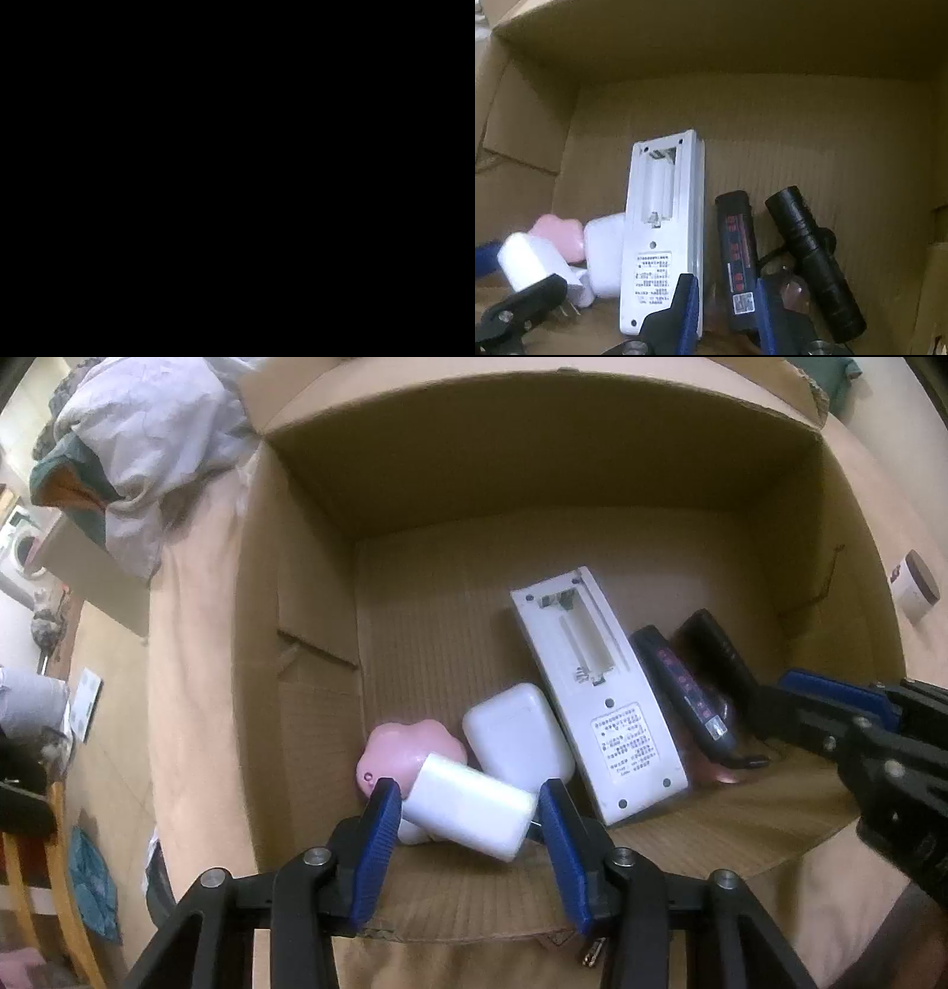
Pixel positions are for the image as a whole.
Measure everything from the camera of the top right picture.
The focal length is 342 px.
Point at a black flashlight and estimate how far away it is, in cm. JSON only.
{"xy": [810, 252], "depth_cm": 16.9}
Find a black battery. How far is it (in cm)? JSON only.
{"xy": [736, 252], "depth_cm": 18.0}
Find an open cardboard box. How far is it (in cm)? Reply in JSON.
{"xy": [733, 25], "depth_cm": 16.3}
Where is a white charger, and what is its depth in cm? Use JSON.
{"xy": [528, 258], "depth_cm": 16.6}
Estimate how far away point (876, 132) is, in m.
0.18
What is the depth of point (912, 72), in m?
0.17
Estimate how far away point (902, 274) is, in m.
0.17
